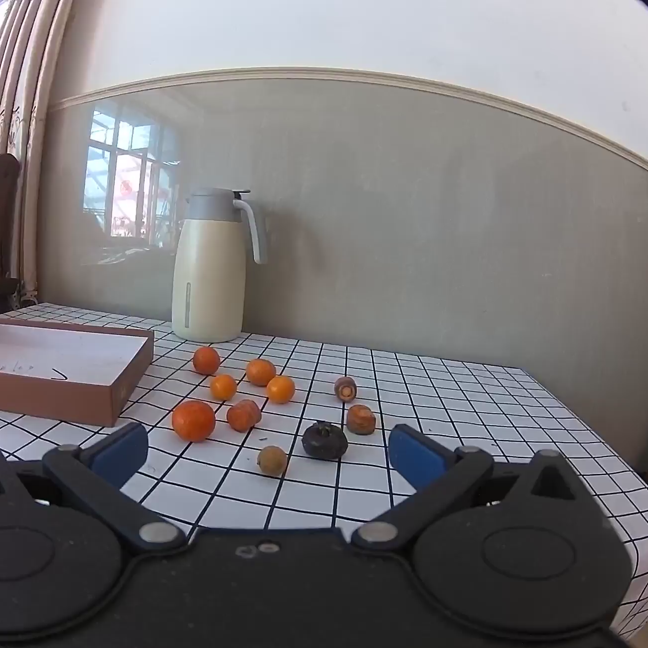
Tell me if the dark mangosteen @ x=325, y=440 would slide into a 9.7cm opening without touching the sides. Yes.
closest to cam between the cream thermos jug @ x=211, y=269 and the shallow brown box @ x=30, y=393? The shallow brown box.
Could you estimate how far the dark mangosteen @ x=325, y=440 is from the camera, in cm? 33.8cm.
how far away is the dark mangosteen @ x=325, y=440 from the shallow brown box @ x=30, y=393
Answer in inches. 12.3in.
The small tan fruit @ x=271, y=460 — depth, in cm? 30.3cm.
